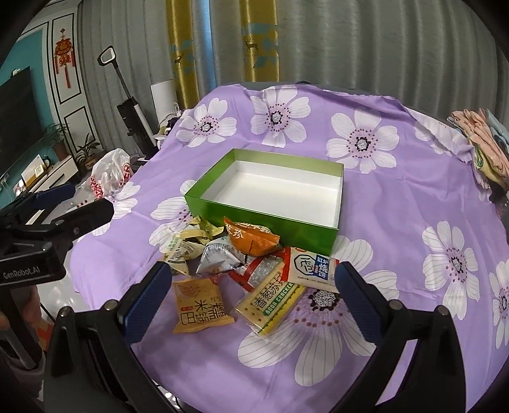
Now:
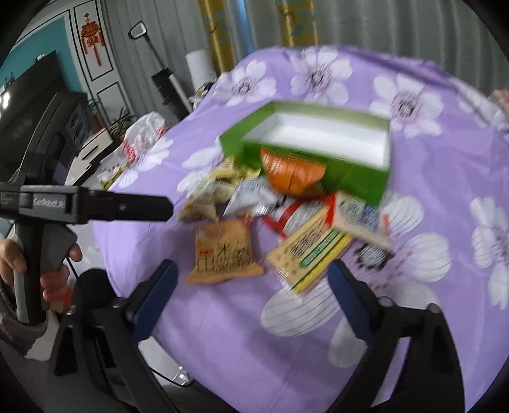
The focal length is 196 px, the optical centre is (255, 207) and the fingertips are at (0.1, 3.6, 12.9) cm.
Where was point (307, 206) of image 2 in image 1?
[266, 262]
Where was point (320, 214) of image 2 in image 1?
[277, 269]
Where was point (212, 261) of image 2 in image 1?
[193, 315]
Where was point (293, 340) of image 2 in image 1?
[265, 370]
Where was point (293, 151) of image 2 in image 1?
[252, 214]
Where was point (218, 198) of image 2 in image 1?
[189, 256]
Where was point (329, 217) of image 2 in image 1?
[284, 272]
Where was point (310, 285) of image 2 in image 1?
[273, 328]
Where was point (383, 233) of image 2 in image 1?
[333, 278]
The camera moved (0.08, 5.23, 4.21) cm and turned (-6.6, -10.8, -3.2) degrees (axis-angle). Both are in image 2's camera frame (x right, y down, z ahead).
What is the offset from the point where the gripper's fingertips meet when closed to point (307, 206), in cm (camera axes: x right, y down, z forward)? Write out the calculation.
Match in image 1: (266, 262)
Lens distortion: small
Without the rotation = (266, 262) rotated by (6.6, 10.8, 3.2) degrees = (301, 241)
Shift in y = 241 − 206 = 35 px
Pixels from centre = 241 − 207 = 34 px
Depth = (focal length × move down − pixels from centre × move ahead) ÷ shift = (196 × 5.23 − 34 × 4.21) ÷ 35 = (1025.08 − 143.14) ÷ 35 = 881.94 ÷ 35 = 25.2 cm
Right of the camera = (x − centre x) × depth ÷ focal length = (307 − 255) × 25.2 ÷ 196 = 6.7 cm
Down from the camera = (y − centre y) × depth ÷ focal length = (206 − 207) × 25.2 ÷ 196 = -0.1 cm
Offset = (right, down, depth) − fingertips = (6.7, -0.1, 25.2) − (0.1, 3.6, 12.9) = (6.6, -3.7, 12.3) cm
Would the fingertips close on that exact spot? no
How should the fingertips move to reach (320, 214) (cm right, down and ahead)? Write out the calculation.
Match in image 1: (277, 269)
Lens distortion: too large to triangulate
Depth ≈ 22.6 cm
Right of the camera ≈ 7.8 cm
Down from the camera ≈ 0.8 cm
Offset = (right, down, depth) − fingertips = (7.8, 0.8, 22.6) − (0.1, 3.6, 12.9) = (7.7, -2.8, 9.7) cm
Would the fingertips close on that exact spot? no
